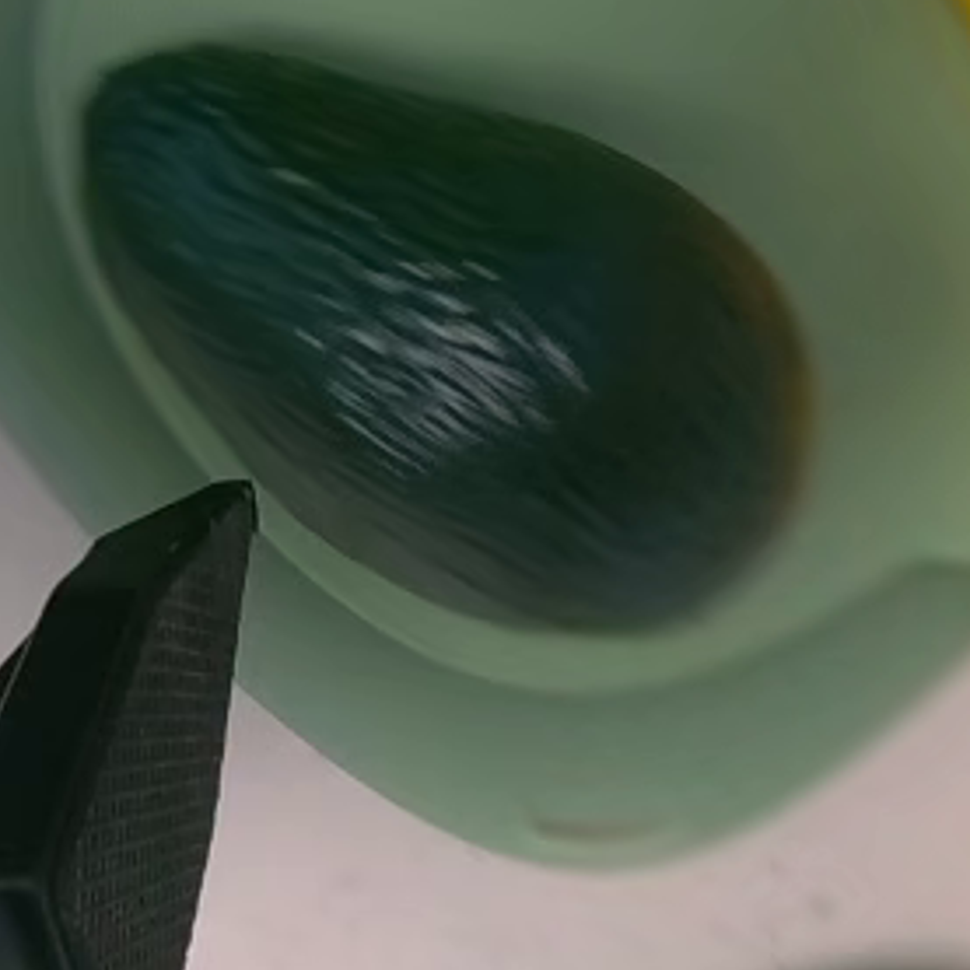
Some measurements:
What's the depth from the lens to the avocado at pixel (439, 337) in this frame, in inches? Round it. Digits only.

7

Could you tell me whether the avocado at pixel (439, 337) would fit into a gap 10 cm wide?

yes

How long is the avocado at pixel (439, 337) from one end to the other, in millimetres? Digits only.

101

